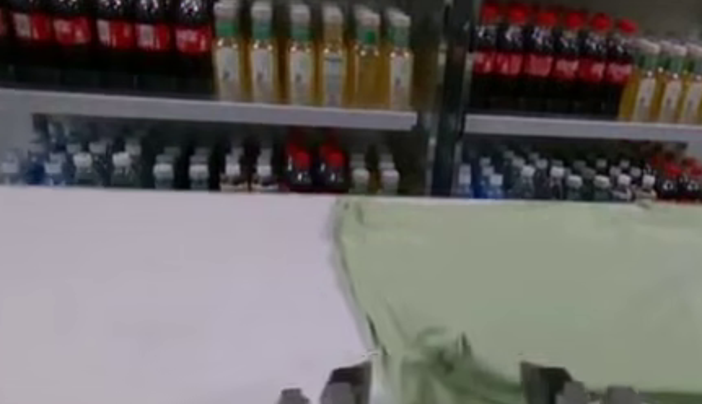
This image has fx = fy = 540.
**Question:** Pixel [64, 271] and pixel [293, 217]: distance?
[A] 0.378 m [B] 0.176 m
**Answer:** B

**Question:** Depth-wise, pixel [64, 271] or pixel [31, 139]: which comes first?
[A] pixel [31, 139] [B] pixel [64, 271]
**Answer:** B

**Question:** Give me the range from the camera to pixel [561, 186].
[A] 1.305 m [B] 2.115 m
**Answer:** A

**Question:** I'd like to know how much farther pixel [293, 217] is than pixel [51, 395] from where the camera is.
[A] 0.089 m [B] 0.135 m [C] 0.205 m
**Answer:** C

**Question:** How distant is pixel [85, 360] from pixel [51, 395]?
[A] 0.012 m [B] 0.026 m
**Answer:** B

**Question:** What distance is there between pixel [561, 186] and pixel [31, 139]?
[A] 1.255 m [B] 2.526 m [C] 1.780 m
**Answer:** A

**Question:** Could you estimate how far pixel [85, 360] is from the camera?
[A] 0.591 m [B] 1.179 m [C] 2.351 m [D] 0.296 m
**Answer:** D

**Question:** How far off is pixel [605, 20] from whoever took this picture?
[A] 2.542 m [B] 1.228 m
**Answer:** B

